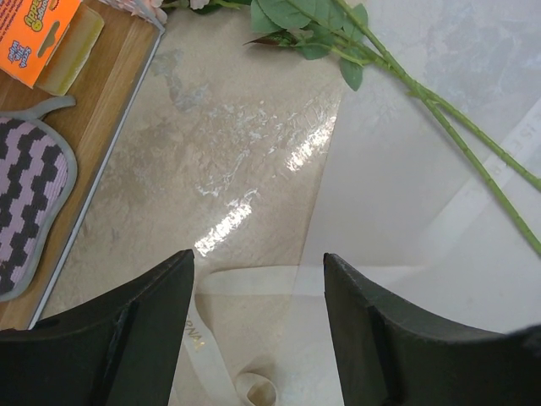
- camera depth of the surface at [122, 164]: 11.2 inches.
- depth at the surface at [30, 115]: 10.2 inches.
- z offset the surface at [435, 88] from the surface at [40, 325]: 7.6 inches.
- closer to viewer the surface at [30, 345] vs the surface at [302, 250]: The surface at [30, 345].
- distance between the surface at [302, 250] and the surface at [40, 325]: 8.6 inches.
